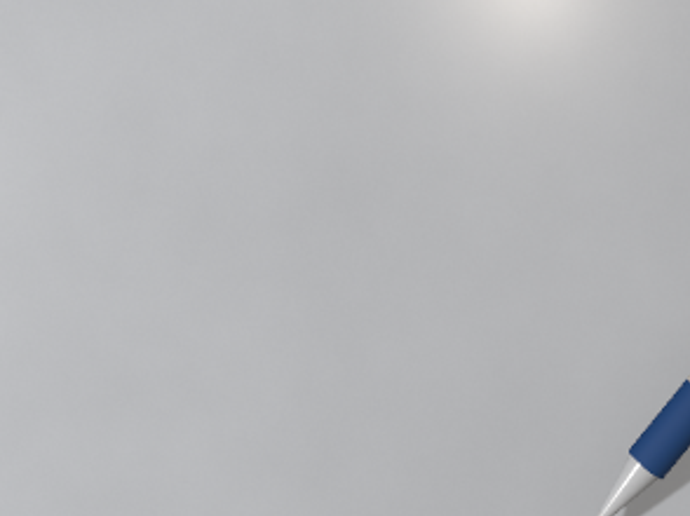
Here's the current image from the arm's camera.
the surface at (677, 17) camera depth:
0.17 m
the surface at (275, 48) camera depth:
0.19 m
the surface at (529, 174) camera depth:
0.18 m
the surface at (594, 223) camera depth:
0.18 m
the surface at (623, 231) camera depth:
0.18 m
the surface at (364, 24) camera depth:
0.19 m
camera range to the surface at (80, 275):
0.21 m
